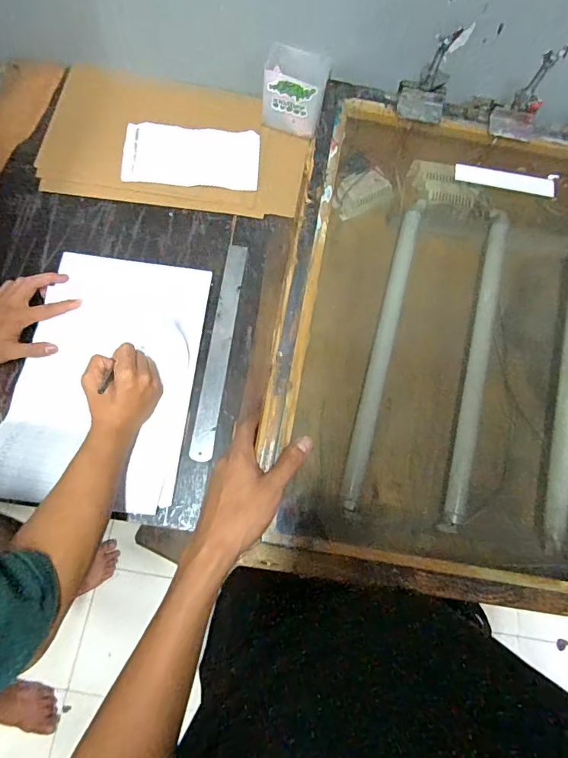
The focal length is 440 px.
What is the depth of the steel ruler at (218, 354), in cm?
64.1
